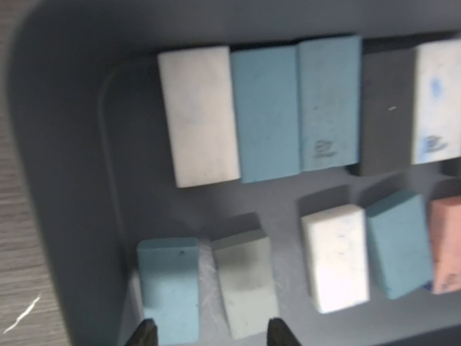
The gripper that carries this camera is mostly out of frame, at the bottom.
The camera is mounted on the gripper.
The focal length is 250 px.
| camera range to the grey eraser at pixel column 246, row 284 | 11 cm |
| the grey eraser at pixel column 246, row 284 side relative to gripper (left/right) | right |
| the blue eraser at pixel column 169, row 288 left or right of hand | left |
